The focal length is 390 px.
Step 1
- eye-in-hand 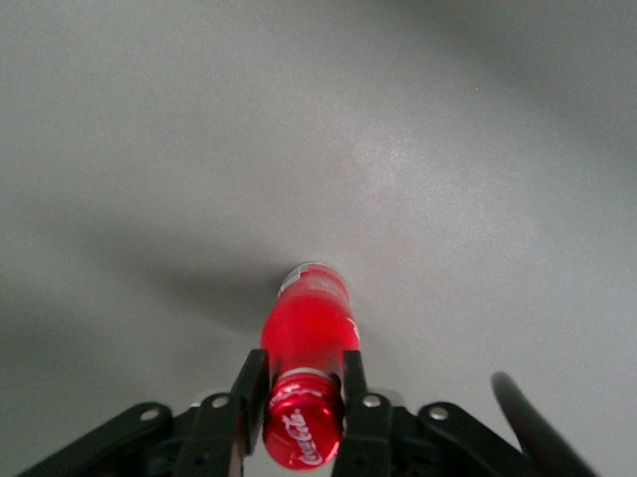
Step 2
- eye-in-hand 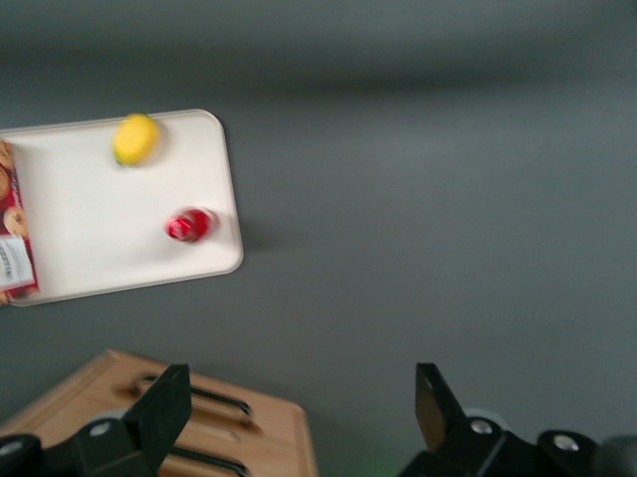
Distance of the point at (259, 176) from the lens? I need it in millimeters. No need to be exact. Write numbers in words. Six hundred forty-two millimetres.
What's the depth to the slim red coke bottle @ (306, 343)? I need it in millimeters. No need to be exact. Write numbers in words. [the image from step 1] One hundred fifty-three millimetres.
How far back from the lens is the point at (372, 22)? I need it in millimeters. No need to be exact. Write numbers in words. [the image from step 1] Two hundred eighty-four millimetres.
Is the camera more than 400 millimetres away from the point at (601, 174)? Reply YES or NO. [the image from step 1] NO.
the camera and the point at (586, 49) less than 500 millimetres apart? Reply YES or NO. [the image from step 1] YES.
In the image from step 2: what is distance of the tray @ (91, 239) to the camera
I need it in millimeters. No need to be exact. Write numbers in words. Six hundred ten millimetres.
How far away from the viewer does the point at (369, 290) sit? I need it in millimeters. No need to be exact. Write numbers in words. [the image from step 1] Three hundred six millimetres.
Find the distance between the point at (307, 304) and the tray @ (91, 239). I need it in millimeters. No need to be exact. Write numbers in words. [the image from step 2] Three hundred sixty-eight millimetres.
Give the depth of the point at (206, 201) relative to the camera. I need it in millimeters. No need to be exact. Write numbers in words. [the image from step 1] Two hundred ninety-four millimetres.
